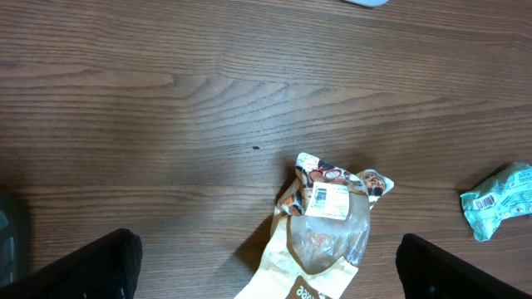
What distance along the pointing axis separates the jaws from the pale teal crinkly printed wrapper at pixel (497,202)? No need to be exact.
0.24 m
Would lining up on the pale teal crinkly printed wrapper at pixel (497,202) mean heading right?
Yes
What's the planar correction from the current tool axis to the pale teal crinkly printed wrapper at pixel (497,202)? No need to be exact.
Right by 0.32 m, then down by 0.16 m
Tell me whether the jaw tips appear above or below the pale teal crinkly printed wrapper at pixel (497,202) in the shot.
Below
